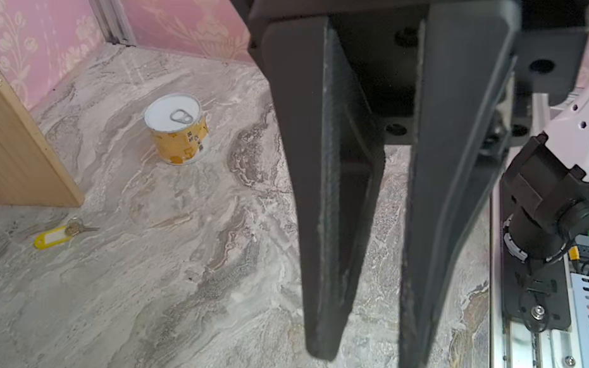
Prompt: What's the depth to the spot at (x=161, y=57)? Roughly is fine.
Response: Close to 32 in.

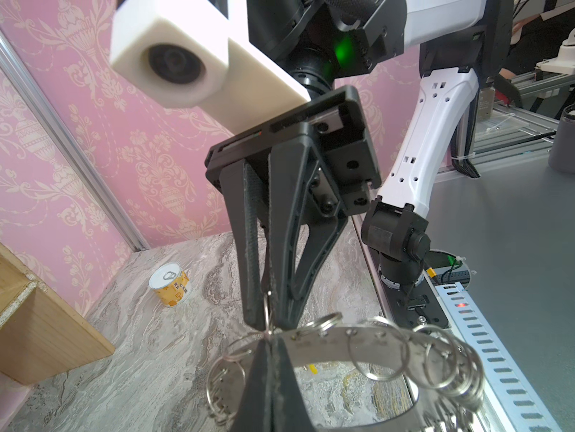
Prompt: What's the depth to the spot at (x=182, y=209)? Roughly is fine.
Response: Close to 30 in.

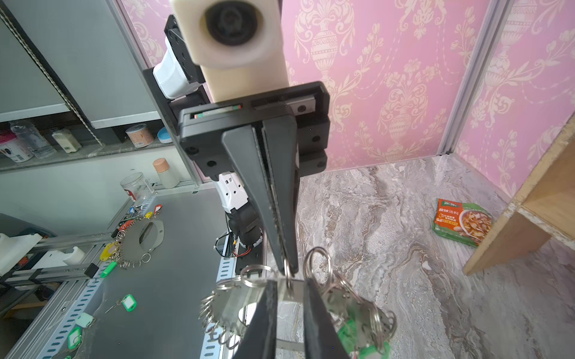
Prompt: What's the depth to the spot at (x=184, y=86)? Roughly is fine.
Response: Close to 12 in.

